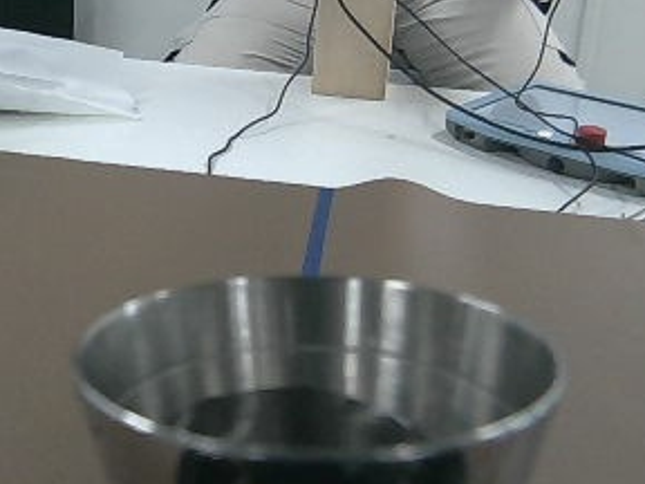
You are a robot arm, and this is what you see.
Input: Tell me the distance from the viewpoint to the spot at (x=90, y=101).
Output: About 115 cm from the camera.
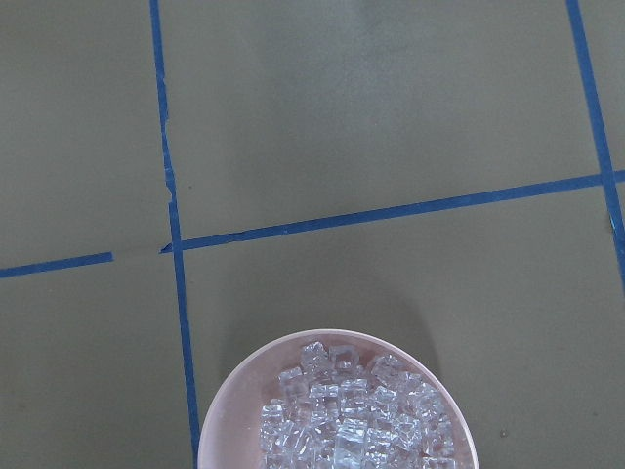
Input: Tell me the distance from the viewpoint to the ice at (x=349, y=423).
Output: About 37 cm from the camera.
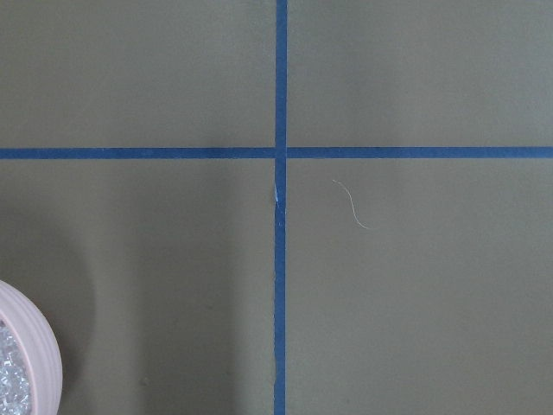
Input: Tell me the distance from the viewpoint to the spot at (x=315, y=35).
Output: About 36 cm from the camera.
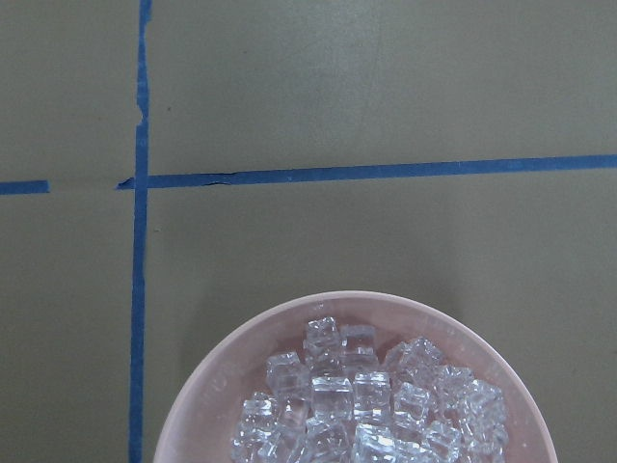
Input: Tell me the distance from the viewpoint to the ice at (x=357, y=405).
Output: About 28 cm from the camera.
